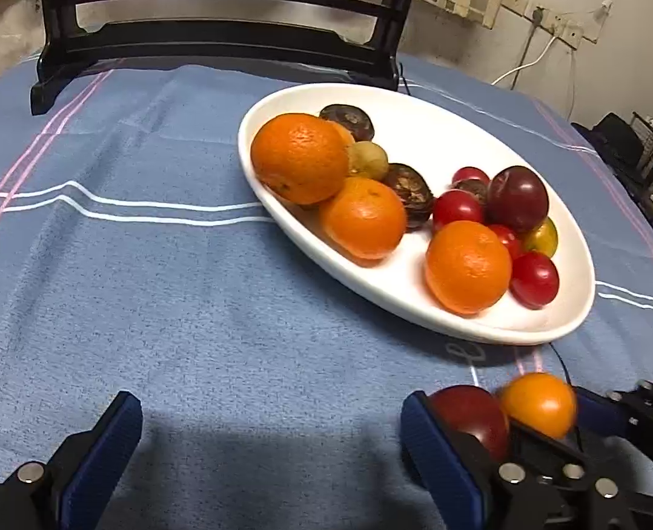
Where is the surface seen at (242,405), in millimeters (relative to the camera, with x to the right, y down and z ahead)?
(-32, 55, 136)

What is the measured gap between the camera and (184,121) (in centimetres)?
26.4

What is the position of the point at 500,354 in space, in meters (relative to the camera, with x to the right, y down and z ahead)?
(0.097, 0.047, 0.186)

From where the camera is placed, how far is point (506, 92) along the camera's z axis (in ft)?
1.950

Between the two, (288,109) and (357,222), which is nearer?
(357,222)

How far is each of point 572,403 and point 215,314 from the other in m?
0.172

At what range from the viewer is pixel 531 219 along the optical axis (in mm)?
193

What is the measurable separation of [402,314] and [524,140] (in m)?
0.428

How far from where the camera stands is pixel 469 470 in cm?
7.4

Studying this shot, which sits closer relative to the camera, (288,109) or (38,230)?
(38,230)

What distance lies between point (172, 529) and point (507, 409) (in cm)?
14.5

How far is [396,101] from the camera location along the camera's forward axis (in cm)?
31.2

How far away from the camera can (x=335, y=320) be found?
17.3cm

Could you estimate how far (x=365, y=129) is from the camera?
0.868 feet

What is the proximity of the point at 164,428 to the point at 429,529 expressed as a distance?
114mm

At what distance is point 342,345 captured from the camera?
16.5 cm

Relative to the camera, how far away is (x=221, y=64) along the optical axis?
0.352 metres

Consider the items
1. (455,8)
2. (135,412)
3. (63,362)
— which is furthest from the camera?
(455,8)

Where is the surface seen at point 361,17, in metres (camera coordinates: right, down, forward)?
(0.127, -0.707, 0.891)

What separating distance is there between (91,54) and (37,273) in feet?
0.947

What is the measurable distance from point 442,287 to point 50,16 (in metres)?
0.412

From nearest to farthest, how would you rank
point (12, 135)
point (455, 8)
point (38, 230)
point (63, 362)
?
point (63, 362), point (38, 230), point (12, 135), point (455, 8)

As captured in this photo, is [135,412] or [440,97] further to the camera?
[440,97]
